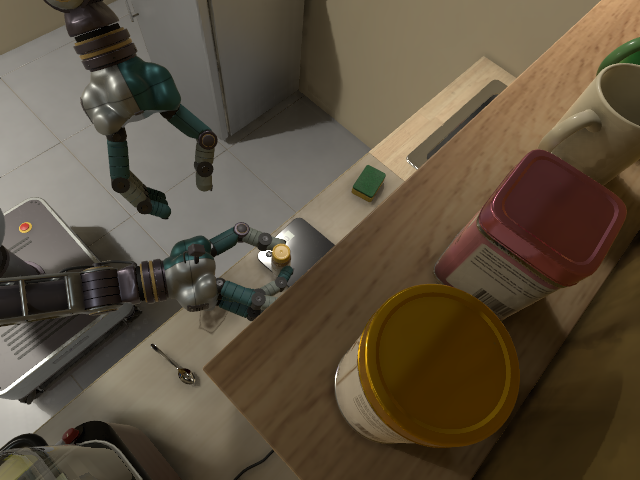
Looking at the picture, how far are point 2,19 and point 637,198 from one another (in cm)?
300.4

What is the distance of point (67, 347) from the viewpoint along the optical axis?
1.507 meters

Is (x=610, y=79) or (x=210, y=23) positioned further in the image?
(x=210, y=23)

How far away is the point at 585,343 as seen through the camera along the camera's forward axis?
0.328 meters

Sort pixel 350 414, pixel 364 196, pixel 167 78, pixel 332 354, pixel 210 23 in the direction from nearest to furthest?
pixel 350 414 < pixel 332 354 < pixel 167 78 < pixel 364 196 < pixel 210 23

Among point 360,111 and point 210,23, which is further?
point 360,111

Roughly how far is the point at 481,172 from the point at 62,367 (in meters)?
1.712

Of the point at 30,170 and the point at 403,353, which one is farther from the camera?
the point at 30,170

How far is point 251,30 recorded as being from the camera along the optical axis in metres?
1.828

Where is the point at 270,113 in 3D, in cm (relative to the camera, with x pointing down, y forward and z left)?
(-72.4, 239.9, 28.3)

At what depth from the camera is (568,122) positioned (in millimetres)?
359

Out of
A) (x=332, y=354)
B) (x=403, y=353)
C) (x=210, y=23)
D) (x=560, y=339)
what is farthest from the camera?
(x=210, y=23)

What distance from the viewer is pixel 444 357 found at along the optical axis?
0.213 metres

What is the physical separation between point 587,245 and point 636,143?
159 millimetres

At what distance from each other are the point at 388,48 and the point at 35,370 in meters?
1.847

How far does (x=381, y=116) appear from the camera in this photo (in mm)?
2120

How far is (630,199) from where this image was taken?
1.413 ft

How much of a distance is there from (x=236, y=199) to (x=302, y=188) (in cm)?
34.6

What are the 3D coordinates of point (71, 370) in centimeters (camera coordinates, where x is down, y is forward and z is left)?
(51.7, 166.2, 98.5)

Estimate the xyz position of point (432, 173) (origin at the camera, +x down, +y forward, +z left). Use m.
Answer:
(-0.067, 0.421, -0.113)

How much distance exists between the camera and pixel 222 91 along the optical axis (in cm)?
197.8

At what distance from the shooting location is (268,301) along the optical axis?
0.807m

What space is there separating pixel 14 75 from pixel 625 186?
2.917 meters
